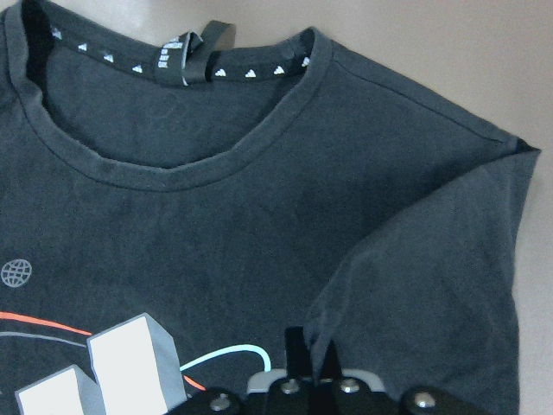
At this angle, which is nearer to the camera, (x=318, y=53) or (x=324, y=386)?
(x=324, y=386)

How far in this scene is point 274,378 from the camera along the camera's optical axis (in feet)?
0.368

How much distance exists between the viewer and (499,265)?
22.9cm

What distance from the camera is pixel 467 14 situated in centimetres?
27.5

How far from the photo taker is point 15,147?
24.3 centimetres

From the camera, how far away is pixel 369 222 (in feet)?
0.765

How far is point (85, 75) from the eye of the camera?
25.4 cm

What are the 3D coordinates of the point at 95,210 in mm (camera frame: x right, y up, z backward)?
(-108, -3, -237)

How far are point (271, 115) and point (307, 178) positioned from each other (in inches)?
1.72

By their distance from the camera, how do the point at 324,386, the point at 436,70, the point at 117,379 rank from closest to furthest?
1. the point at 324,386
2. the point at 117,379
3. the point at 436,70

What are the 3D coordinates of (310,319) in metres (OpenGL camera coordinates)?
(0.013, -0.043, -0.153)

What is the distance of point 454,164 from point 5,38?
0.285 meters

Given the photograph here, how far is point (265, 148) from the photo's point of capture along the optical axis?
0.793ft

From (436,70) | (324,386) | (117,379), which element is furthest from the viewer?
(436,70)

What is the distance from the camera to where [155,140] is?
0.812ft

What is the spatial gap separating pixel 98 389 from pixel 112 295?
0.051 m

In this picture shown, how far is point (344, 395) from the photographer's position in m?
0.101

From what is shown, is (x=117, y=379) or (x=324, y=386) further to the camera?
(x=117, y=379)

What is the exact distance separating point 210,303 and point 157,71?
144 millimetres

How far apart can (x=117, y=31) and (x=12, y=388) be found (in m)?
0.225

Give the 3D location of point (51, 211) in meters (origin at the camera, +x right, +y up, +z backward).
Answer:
(-0.134, -0.003, -0.237)

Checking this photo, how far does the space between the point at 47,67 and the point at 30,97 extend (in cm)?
2.5
